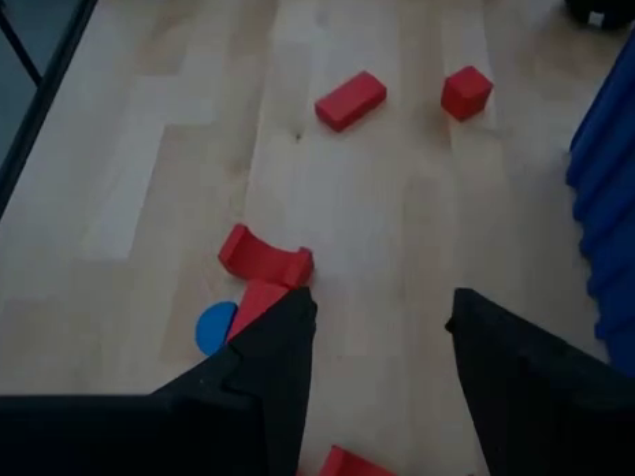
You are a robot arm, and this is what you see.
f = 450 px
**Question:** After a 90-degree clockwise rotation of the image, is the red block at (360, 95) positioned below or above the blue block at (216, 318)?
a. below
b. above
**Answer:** a

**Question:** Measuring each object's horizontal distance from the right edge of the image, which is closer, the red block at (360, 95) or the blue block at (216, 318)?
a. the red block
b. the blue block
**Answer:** a

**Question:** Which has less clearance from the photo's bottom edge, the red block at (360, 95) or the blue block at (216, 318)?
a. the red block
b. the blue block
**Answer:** b

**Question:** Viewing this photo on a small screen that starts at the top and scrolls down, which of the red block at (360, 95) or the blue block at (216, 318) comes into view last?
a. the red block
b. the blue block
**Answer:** b

